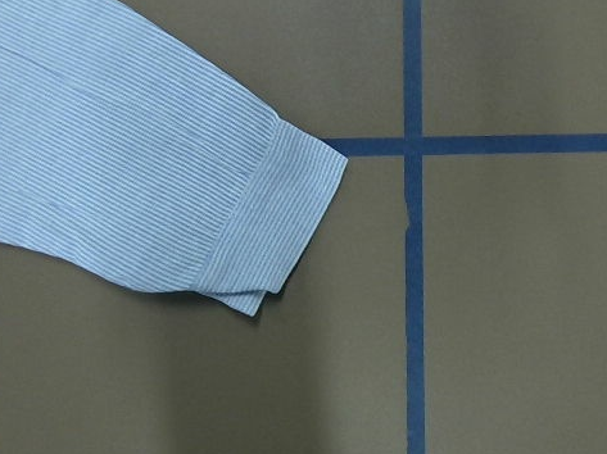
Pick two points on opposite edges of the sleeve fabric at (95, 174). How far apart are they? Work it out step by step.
Real size ≈ 13.7 cm
Endpoints: (57, 256), (164, 31)
Size in pixels = sqrt((164 - 57)^2 + (256 - 31)^2) = 249 px
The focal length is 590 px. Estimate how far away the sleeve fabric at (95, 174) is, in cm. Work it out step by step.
Depth = focal length * real size / size in pixels = 590 * 13.7 / 249 = 32.5 cm
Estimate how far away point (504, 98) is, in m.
0.323
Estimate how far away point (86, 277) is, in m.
0.329
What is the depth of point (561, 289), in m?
0.325
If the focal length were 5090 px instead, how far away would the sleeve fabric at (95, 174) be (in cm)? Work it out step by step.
Depth = focal length * real size / size in pixels = 5090 * 13.7 / 249 = 280.1 cm
